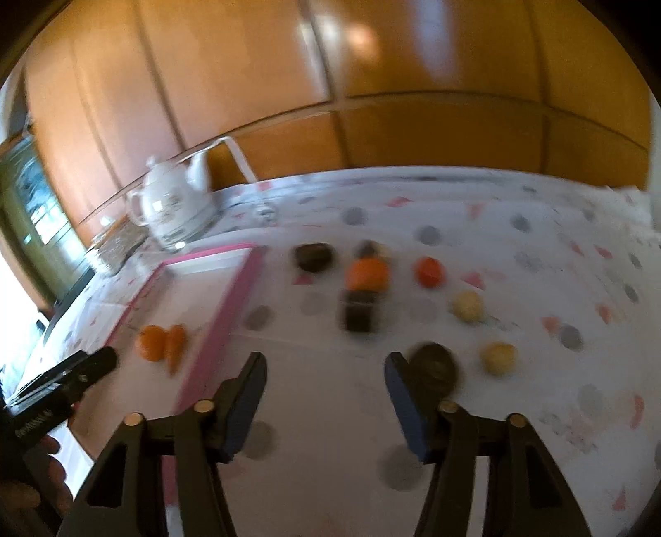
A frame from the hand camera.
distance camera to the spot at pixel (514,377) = 5.7 in
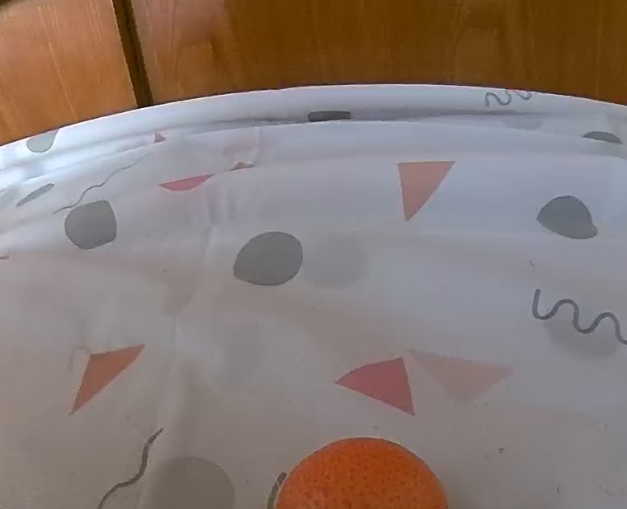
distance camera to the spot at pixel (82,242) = 9.6 in
